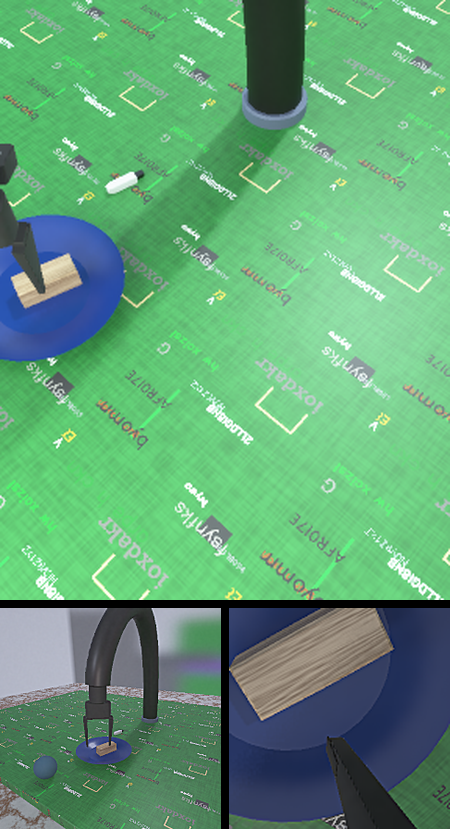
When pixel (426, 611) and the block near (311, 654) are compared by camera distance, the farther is pixel (426, 611).
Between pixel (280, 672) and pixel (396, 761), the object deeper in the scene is pixel (396, 761).
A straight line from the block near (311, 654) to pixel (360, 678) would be 1.9 in long.
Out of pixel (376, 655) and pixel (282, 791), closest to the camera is pixel (376, 655).
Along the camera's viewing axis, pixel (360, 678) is 6.6 in out.
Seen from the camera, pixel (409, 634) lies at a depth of 6.3 in.
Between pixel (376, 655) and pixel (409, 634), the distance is 1.5 in.
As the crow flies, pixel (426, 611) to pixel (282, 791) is 5.2 in.
